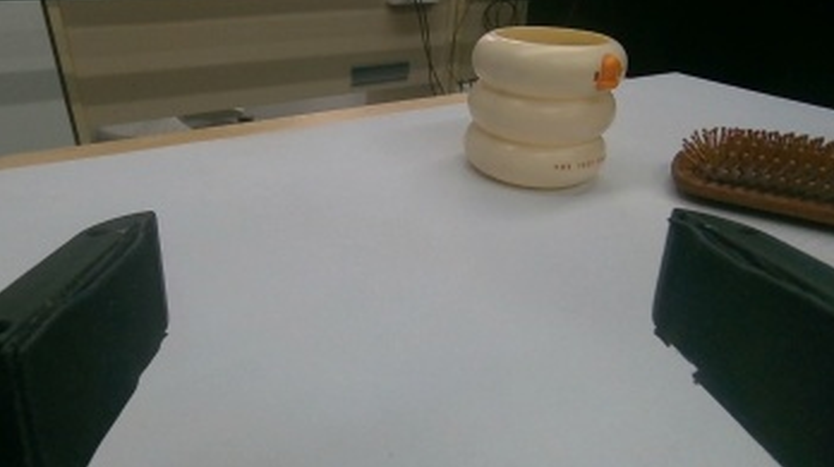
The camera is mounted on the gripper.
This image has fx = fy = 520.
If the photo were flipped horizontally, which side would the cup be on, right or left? left
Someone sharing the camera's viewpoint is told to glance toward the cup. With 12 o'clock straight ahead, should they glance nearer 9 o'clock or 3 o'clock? 3 o'clock
